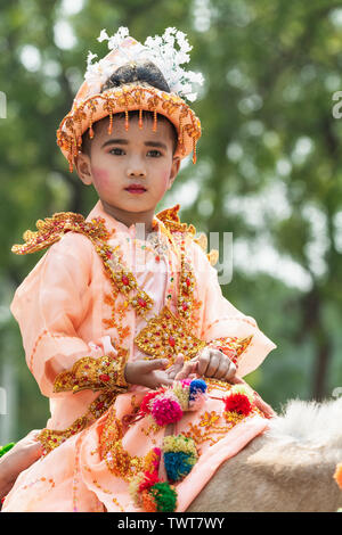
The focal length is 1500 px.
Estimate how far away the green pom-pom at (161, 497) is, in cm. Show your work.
Opposite edges: (163, 482), (163, 512)
Actual size ≈ 9.6 cm
Apparent size = 512 − 482 = 30 px
Depth = focal length × actual size ÷ apparent size = 1500 × 9.6 ÷ 30 = 480.0 cm
